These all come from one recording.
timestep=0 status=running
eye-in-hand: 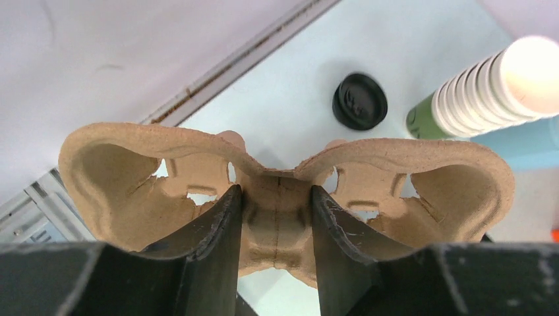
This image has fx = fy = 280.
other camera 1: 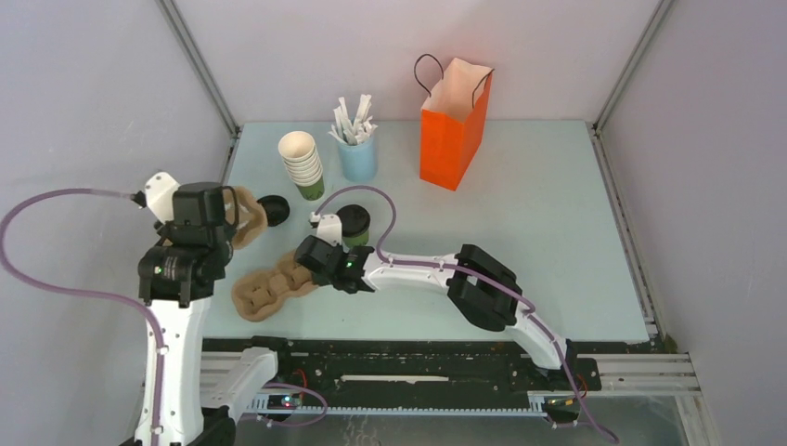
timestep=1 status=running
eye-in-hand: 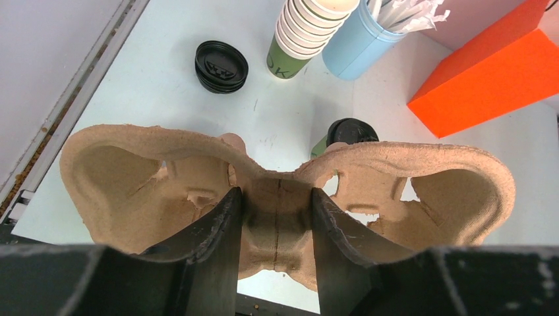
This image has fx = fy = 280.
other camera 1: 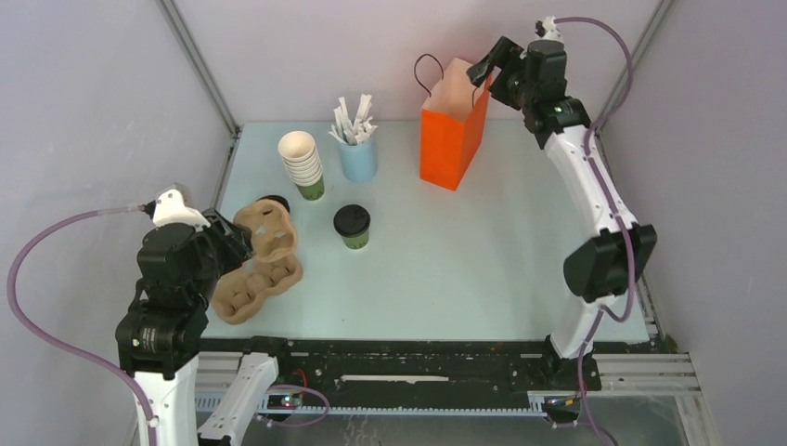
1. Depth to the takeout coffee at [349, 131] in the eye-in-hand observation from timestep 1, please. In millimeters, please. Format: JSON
{"estimate_mm": 438}
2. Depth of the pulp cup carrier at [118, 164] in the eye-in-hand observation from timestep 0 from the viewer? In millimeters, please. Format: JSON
{"estimate_mm": 137}
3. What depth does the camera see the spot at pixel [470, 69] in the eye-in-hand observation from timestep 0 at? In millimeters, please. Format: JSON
{"estimate_mm": 346}
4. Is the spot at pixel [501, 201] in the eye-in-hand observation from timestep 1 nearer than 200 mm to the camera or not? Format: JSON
{"estimate": true}
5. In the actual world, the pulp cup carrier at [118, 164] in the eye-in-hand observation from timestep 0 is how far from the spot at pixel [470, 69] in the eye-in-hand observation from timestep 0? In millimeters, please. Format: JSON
{"estimate_mm": 393}
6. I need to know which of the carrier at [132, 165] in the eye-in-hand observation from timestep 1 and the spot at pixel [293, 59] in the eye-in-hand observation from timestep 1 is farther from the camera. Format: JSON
{"estimate": "spot at pixel [293, 59] in the eye-in-hand observation from timestep 1"}
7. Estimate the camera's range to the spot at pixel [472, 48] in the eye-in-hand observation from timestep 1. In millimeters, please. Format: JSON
{"estimate_mm": 588}
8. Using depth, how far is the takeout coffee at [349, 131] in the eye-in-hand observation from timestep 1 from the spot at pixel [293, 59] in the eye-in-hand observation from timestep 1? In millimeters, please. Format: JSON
{"estimate_mm": 157}
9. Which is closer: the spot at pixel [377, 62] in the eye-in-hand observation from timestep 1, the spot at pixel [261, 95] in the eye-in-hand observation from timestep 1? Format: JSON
{"estimate": "spot at pixel [261, 95] in the eye-in-hand observation from timestep 1"}
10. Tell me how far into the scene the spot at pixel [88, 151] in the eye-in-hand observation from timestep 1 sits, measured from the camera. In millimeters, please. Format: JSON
{"estimate_mm": 123}
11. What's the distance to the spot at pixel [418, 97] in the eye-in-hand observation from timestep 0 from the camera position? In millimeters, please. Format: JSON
{"estimate_mm": 513}
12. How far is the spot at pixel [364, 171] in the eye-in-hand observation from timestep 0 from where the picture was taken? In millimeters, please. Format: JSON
{"estimate_mm": 138}
